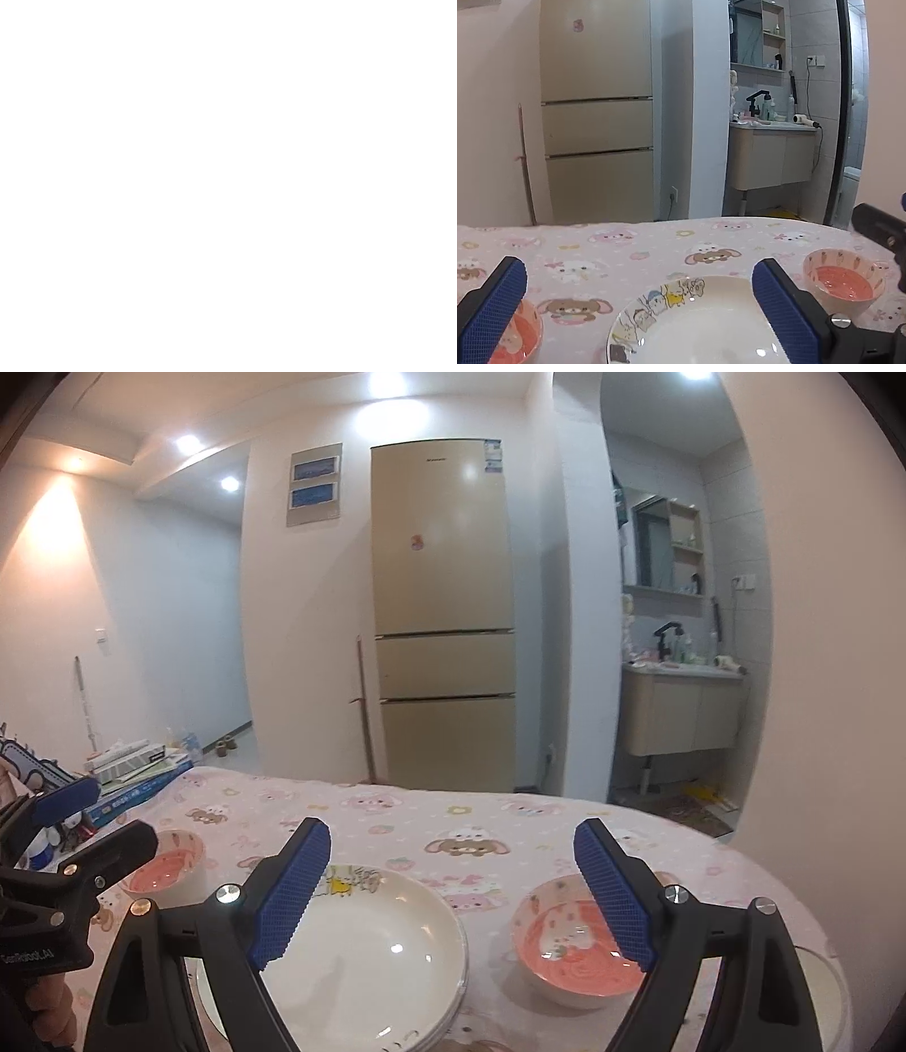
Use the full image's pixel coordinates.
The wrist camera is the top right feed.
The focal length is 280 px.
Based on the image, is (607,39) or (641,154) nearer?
(607,39)

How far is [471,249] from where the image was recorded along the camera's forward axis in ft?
1.276

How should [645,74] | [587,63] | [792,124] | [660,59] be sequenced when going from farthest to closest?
[792,124] > [660,59] > [645,74] > [587,63]

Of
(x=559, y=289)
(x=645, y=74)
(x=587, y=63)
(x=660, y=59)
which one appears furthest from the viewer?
(x=660, y=59)

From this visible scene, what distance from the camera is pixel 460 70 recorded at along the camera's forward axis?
118.8cm

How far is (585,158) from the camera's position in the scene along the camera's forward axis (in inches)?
48.02

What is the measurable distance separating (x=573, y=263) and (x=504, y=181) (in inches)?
55.39

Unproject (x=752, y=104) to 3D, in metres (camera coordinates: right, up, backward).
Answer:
(0.549, 0.579, -2.051)

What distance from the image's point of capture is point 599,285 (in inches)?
14.23

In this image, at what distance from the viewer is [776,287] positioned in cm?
9.4

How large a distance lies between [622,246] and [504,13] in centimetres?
161.6

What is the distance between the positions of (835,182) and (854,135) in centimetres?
132.7

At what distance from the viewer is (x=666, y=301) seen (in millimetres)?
289

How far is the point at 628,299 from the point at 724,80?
1391mm

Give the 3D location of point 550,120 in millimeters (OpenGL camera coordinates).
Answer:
(-559, 271, -1110)

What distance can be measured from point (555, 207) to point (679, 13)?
1267 mm

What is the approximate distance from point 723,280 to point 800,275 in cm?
16.8

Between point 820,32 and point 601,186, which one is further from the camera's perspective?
point 820,32

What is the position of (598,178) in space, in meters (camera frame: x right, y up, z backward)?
(-0.383, 0.016, -1.268)

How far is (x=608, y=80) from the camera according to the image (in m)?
1.166

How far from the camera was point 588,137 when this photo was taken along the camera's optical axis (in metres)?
1.200

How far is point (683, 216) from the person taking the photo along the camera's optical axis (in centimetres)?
169.8

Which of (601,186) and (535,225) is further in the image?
(535,225)
